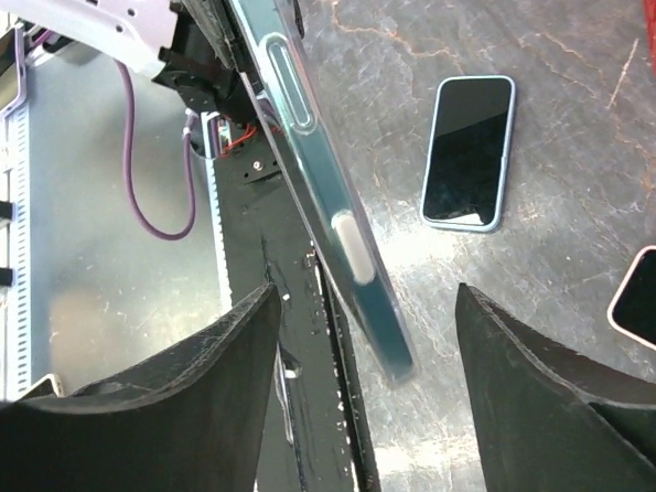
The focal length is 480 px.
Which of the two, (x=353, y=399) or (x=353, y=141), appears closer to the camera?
(x=353, y=399)

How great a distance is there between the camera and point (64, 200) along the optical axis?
73.2cm

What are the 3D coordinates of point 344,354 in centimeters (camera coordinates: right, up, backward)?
(1.8, -11.0, -48.3)

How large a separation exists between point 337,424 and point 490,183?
0.904 ft

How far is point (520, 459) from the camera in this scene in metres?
0.08

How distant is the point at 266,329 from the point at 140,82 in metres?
0.67

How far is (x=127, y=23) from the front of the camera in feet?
1.39

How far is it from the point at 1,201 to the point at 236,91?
491mm

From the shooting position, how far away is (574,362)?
83 mm

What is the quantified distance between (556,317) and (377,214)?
0.20m

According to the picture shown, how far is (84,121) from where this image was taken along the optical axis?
2.441ft

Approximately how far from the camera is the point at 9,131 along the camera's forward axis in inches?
32.82

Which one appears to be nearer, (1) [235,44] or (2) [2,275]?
(1) [235,44]

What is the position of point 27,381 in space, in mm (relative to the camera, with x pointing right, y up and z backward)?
(-414, -187, -699)

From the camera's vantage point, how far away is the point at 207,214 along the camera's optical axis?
0.60 meters

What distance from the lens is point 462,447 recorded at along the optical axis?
0.41 meters

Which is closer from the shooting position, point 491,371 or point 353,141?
point 491,371

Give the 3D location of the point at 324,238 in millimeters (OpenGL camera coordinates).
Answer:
(0, 2, -118)

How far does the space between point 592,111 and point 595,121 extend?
0.033 feet

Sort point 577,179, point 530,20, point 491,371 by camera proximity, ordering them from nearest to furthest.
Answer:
point 491,371, point 577,179, point 530,20

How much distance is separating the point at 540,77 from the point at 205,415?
1.487ft

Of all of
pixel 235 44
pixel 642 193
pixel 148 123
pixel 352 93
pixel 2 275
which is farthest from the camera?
pixel 2 275

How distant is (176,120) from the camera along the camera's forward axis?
650 mm
